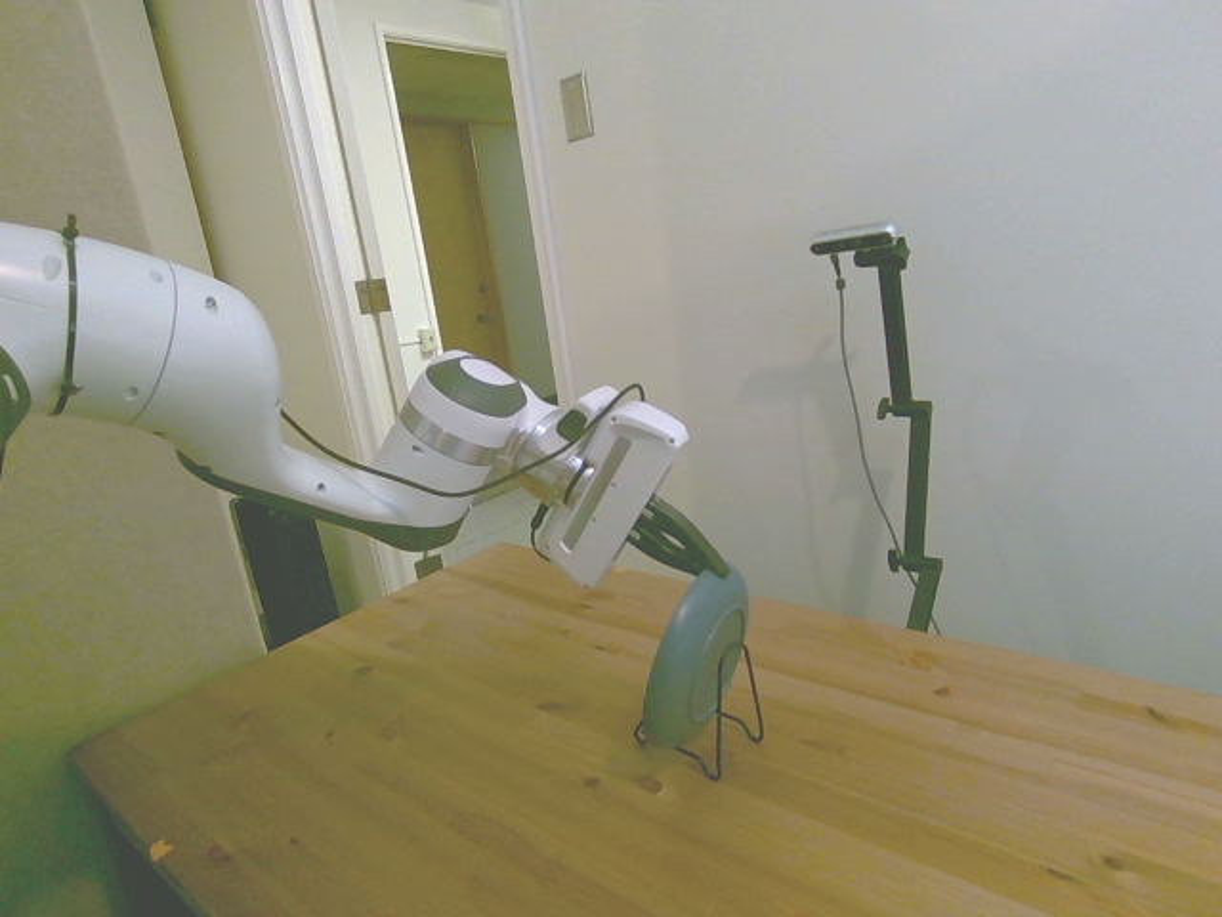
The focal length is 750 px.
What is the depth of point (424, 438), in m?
0.64
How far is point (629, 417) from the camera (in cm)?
67.8
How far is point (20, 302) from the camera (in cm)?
39.8
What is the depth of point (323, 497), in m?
0.60
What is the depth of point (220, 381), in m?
0.47
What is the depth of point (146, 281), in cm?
44.5
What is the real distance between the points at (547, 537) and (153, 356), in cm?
40.5
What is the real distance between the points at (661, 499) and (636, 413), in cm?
9.3
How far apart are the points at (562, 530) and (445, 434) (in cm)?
17.7
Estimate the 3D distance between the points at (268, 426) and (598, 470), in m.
0.30
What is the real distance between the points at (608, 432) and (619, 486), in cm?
5.4
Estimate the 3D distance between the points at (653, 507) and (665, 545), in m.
0.04
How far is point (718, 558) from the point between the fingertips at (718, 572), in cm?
1.3
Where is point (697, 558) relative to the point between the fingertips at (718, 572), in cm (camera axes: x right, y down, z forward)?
-2.1, -1.4, -0.8
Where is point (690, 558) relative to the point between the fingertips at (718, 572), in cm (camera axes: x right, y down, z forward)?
-2.7, -1.3, 0.0
